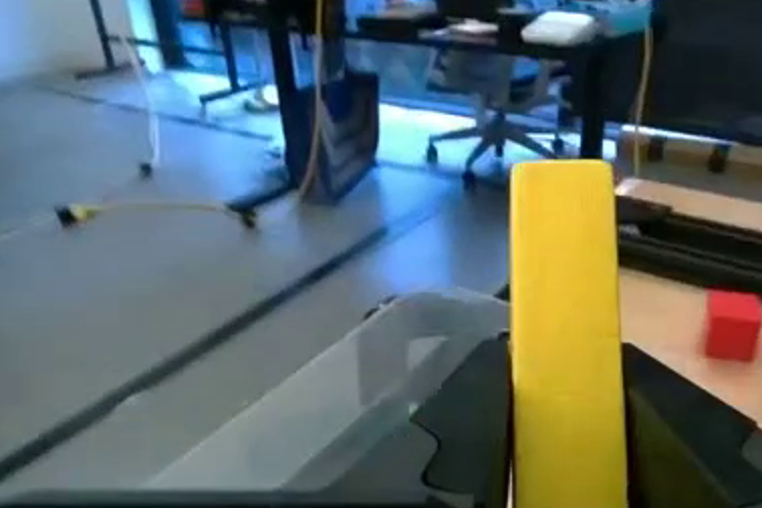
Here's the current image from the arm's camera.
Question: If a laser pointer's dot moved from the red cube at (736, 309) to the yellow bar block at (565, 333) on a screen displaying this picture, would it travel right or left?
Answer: Left

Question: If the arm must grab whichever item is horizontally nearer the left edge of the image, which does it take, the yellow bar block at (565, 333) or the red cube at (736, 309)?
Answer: The yellow bar block

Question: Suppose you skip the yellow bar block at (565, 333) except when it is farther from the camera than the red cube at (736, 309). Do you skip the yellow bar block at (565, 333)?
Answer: Yes

